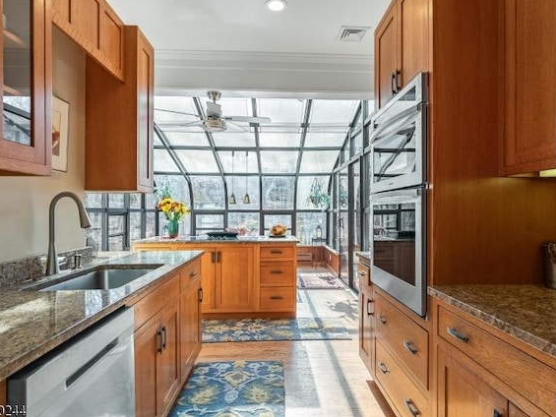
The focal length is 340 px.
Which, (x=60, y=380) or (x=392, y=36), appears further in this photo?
(x=392, y=36)

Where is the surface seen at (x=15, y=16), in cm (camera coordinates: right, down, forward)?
(-93, -68, 124)

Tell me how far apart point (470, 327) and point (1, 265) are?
6.44ft

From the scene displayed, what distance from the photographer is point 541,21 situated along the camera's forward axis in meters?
1.31

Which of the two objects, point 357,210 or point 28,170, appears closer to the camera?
point 28,170

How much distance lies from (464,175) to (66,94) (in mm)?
2320

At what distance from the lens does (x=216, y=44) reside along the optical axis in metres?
3.23

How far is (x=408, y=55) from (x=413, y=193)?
0.77 m

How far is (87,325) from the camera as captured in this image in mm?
1058

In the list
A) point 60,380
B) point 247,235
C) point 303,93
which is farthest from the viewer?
point 247,235

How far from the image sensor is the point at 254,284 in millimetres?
3965

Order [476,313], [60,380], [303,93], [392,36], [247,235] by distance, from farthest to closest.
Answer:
[247,235] > [303,93] > [392,36] > [476,313] > [60,380]

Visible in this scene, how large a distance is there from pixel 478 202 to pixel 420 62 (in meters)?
0.73

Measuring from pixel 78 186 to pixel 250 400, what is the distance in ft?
5.98

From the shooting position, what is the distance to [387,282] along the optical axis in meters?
1.99

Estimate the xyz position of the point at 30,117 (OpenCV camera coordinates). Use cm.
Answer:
(-91, -33, 129)

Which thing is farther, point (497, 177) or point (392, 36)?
point (392, 36)

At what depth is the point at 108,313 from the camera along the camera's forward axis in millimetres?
1216

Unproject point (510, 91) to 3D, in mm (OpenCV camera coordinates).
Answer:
(1017, -510, 1479)

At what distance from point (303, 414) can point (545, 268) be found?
62.0 inches

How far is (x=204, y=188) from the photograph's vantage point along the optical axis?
781cm

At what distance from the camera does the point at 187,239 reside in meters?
4.07

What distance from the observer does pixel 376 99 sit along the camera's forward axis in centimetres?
238
